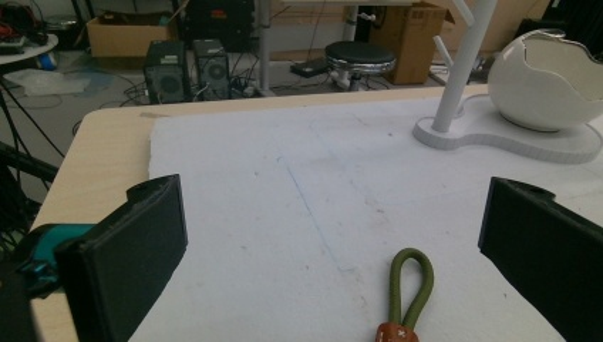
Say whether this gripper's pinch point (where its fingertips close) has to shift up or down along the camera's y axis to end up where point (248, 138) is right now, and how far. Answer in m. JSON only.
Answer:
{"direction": "up", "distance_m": 0.044}

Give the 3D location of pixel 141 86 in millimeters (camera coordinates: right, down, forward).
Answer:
(-1056, -559, 2026)

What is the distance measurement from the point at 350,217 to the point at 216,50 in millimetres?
1579

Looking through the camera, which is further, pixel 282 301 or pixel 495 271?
pixel 495 271

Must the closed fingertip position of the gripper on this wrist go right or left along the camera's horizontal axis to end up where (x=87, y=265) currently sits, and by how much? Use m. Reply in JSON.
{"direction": "left", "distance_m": 0.046}

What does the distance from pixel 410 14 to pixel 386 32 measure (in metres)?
0.291

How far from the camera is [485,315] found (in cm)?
19.9

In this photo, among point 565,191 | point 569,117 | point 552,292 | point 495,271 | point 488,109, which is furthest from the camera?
point 488,109

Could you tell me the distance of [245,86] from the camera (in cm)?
200.0

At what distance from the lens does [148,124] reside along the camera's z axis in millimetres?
393

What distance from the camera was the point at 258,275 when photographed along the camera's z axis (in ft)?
0.690

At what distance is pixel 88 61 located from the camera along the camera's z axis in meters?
2.312

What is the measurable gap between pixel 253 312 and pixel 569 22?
3.225 metres

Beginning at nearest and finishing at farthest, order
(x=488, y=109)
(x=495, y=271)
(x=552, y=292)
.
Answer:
(x=552, y=292) < (x=495, y=271) < (x=488, y=109)

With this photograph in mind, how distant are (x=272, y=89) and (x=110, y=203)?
6.075 ft

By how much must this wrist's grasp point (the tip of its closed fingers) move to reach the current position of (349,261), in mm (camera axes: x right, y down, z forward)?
(25, 58, 112)

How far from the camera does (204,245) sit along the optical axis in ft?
0.743

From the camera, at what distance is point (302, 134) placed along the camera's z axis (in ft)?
1.204

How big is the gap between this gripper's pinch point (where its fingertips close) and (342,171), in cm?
20.3

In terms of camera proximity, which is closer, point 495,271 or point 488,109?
point 495,271

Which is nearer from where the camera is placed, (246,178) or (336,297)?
(336,297)

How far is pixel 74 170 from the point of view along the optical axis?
31.0cm

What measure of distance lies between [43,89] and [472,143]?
2.427 m

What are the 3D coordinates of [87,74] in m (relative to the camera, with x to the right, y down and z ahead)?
(-1.485, -0.666, 2.123)

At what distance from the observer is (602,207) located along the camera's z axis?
0.299 m

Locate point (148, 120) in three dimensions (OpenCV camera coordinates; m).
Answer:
(-0.200, -0.066, 0.402)

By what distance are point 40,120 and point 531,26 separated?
3574mm
